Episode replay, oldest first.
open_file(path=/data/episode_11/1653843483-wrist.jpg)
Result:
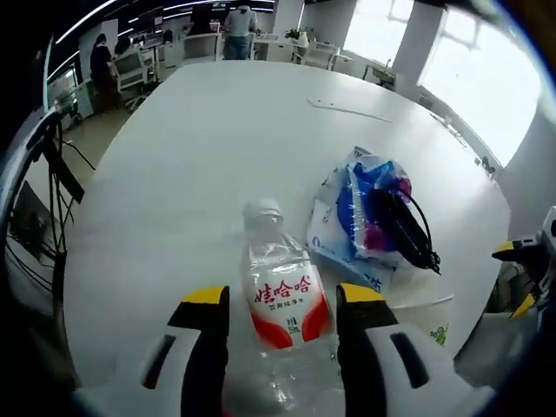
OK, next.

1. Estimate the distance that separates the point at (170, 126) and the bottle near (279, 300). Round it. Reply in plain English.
roughly 33 centimeters
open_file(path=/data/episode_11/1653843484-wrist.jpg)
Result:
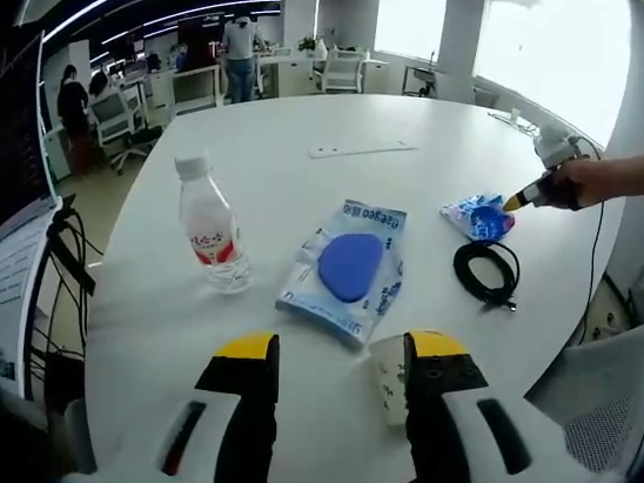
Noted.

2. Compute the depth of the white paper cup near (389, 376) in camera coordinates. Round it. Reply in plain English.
Its depth is about 18 centimeters.
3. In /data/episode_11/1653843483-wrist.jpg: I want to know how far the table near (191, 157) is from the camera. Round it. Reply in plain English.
It's roughly 22 centimeters from the lens.
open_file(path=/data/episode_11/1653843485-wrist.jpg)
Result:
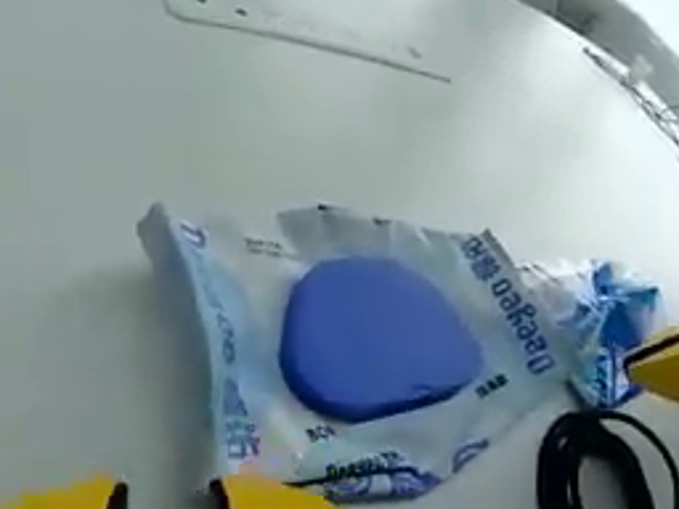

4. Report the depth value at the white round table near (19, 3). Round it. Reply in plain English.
29 centimeters or so.
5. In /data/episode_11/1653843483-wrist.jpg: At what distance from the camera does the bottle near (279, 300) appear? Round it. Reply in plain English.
I'd say 9 centimeters.
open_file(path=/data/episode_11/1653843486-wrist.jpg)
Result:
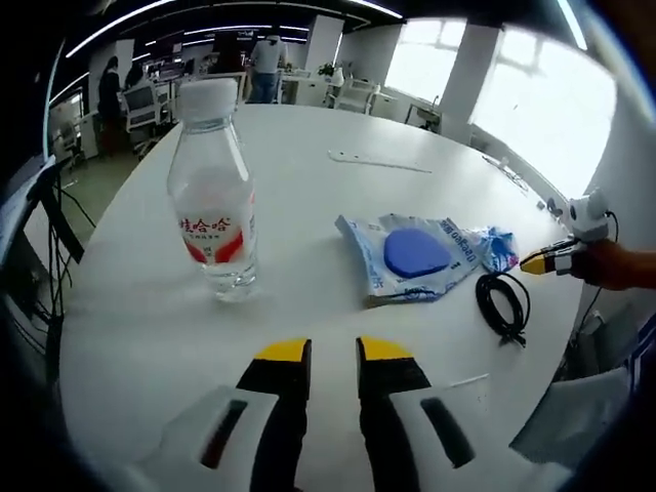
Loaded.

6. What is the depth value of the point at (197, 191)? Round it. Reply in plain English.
The depth is 10 centimeters.
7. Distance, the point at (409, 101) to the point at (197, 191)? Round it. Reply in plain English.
Approximately 417 centimeters.
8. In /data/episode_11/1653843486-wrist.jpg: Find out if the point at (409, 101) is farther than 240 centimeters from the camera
yes
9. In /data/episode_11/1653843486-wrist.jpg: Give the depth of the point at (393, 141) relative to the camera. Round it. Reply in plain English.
I'd estimate 66 centimeters.
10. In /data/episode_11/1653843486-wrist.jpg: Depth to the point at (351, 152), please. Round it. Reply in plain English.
The depth is 48 centimeters.
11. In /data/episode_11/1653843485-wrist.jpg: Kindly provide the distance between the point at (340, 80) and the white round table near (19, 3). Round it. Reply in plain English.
About 24 centimeters, straight-line.
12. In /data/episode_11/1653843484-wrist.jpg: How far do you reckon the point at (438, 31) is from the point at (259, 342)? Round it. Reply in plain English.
394 centimeters
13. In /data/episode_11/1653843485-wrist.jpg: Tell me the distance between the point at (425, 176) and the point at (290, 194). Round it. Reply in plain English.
Somewhere around 12 centimeters.
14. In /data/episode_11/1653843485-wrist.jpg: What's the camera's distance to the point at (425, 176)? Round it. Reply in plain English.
The point at (425, 176) sits about 37 centimeters away.
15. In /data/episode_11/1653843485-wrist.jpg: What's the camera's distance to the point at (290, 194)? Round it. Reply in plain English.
It's roughly 29 centimeters from the lens.
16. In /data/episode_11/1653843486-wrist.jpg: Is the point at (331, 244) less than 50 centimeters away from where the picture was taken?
yes
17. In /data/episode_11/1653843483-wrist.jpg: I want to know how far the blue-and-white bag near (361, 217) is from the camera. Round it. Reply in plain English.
Somewhere near 18 centimeters.
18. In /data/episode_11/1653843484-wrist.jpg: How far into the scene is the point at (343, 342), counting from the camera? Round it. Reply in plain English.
Roughly 25 centimeters from the viewpoint.
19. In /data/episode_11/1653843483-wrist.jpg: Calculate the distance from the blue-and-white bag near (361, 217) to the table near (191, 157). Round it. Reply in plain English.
~23 centimeters
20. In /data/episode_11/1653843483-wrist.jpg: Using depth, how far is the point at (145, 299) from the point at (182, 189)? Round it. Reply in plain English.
About 13 centimeters.
